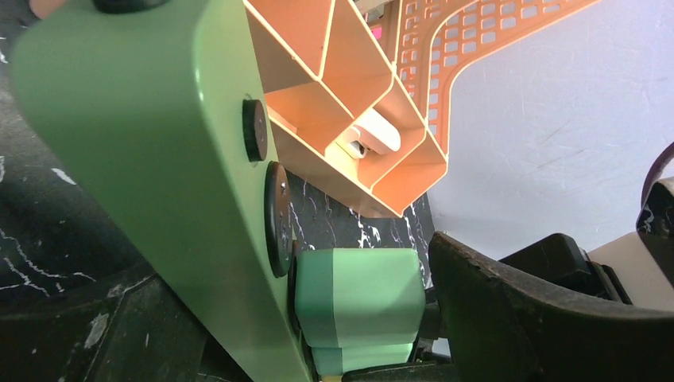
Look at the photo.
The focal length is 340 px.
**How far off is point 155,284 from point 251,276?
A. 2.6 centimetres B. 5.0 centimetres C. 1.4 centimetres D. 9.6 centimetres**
A.

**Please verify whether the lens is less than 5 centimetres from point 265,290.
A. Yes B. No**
B.

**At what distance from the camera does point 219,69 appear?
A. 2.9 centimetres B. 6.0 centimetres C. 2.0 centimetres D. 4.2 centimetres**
B.

